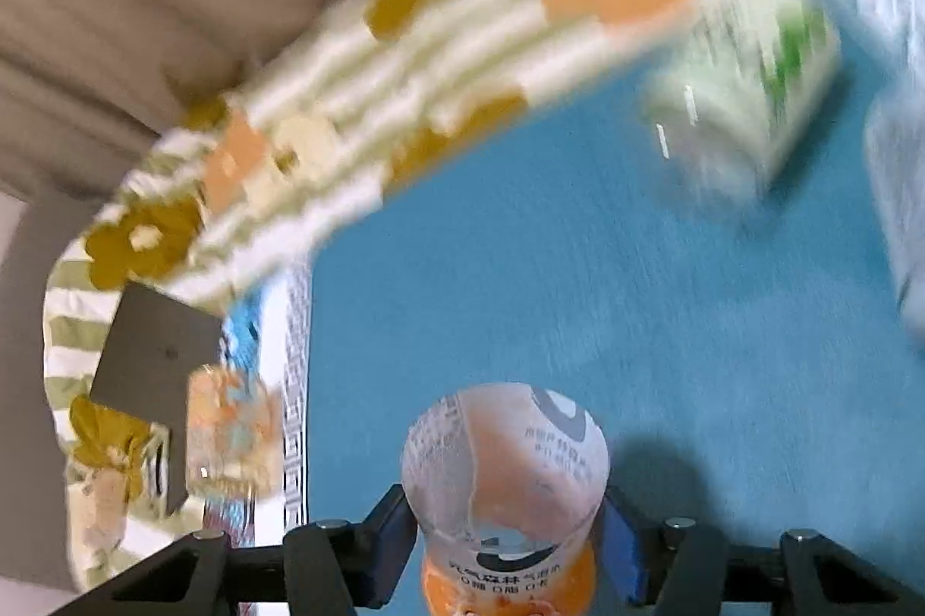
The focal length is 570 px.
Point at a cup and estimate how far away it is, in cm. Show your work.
Pixel: (502, 467)
Endpoints: (416, 518), (593, 518)
Size in the image = 593 - 416 = 177 px
Real size: about 3.8 cm
Distance = focal length * real size / size in the image = 570 * 3.8 / 177 = 12.2 cm
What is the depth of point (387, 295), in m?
0.345
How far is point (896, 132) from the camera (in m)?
0.140
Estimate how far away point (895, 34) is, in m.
0.196
